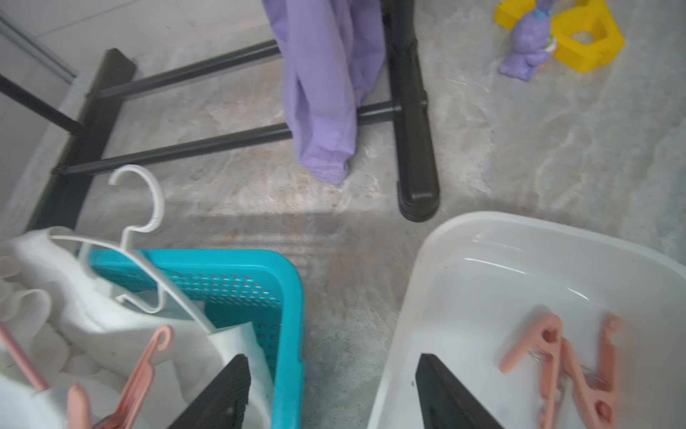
With the small purple cloth at (327, 33) as the reference, the salmon-pink plastic clothespin at (541, 338) lies to the right in the picture.
In image terms, the vertical direction the salmon-pink plastic clothespin at (541, 338) must move to reach the small purple cloth at (327, 33) is up.
